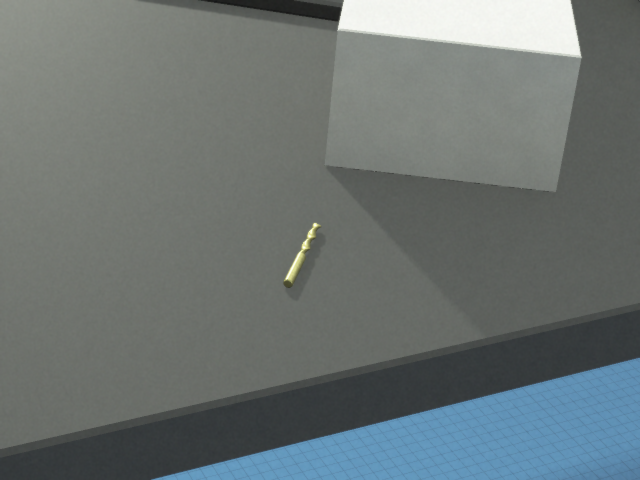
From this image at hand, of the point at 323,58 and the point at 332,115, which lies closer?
the point at 332,115

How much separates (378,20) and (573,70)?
93 millimetres

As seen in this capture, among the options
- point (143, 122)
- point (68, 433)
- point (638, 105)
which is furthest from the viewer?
point (638, 105)

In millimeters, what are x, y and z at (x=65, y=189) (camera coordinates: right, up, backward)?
(-115, 23, -638)

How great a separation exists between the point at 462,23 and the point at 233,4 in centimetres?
22.7

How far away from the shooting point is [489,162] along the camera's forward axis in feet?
2.200

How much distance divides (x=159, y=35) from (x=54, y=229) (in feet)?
0.745

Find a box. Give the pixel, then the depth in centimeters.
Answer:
(454, 89), 65.4 centimeters

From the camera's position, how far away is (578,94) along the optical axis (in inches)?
30.75

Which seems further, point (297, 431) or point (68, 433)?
point (297, 431)

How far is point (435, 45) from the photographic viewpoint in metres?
0.644

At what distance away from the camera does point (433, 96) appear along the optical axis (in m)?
0.656

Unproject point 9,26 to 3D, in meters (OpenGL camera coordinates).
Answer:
(-0.175, 0.120, -0.796)

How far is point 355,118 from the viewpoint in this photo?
0.665 m

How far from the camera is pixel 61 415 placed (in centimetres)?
49.7

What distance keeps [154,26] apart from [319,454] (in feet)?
4.107

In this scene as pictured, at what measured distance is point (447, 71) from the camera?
650 millimetres

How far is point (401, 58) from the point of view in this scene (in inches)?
25.53
